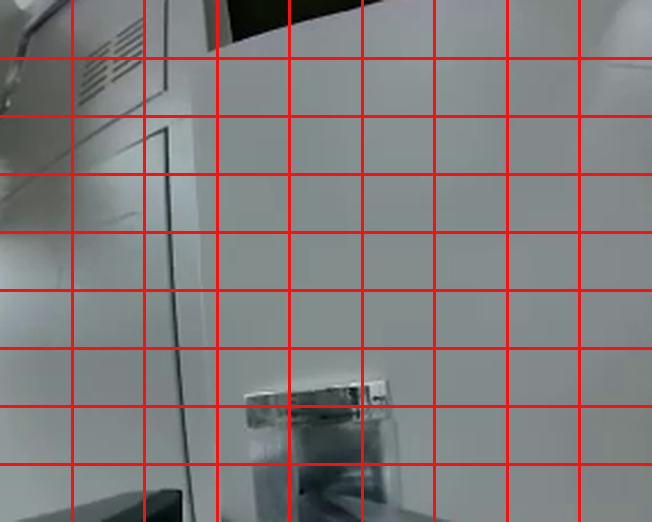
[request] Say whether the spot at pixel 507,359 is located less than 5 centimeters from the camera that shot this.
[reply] No.
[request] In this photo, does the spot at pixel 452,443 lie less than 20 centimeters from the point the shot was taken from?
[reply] Yes.
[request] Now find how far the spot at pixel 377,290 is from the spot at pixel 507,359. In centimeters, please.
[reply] ~4.9 centimeters.
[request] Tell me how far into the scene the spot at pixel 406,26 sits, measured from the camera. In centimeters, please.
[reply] ~15.7 centimeters.
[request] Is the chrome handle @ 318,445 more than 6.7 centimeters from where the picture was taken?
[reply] Yes.
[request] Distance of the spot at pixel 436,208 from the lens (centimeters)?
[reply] ~12.8 centimeters.
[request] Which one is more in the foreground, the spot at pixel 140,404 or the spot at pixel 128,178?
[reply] The spot at pixel 140,404.
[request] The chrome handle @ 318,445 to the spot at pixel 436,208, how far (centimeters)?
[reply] ~9.6 centimeters.
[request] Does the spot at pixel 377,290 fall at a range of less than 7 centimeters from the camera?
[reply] No.
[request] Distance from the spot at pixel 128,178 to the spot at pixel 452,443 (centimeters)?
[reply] ~19.7 centimeters.
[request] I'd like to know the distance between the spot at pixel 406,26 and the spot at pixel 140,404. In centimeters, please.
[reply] ~21.7 centimeters.
